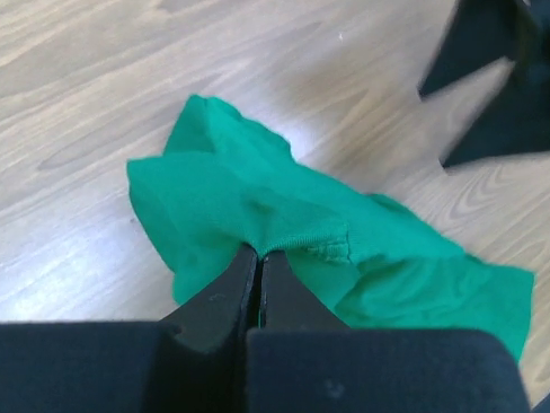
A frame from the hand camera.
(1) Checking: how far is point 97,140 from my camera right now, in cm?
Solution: 33.4 centimetres
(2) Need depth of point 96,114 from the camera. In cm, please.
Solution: 33.5 centimetres
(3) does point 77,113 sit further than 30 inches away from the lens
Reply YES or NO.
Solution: NO
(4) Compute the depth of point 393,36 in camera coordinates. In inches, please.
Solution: 15.7 inches
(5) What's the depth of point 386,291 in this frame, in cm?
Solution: 33.4 centimetres
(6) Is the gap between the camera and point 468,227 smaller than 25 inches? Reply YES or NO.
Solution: YES
